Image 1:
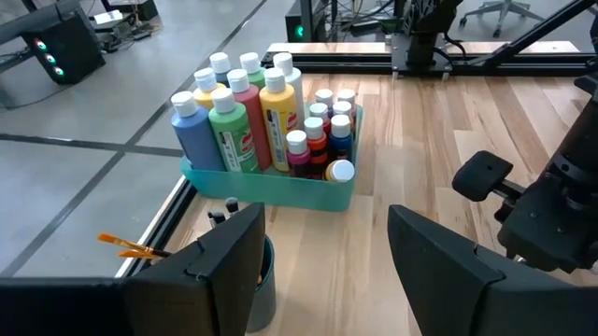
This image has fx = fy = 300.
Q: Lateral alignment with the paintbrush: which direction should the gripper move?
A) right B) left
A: B
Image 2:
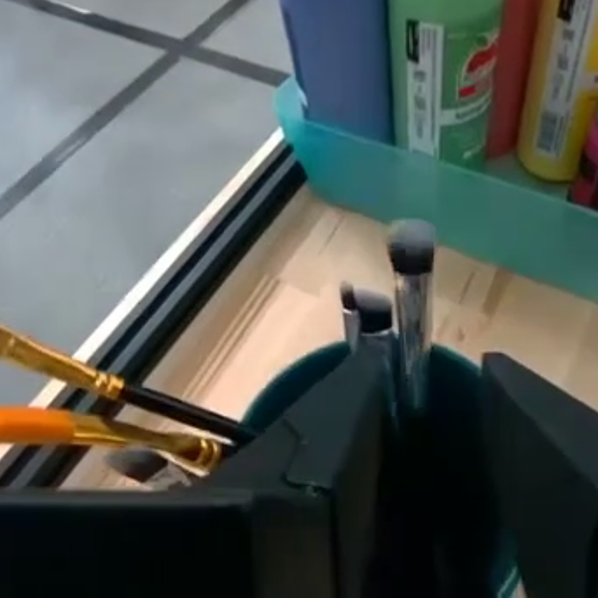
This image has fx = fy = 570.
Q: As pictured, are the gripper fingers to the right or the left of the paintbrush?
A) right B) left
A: A
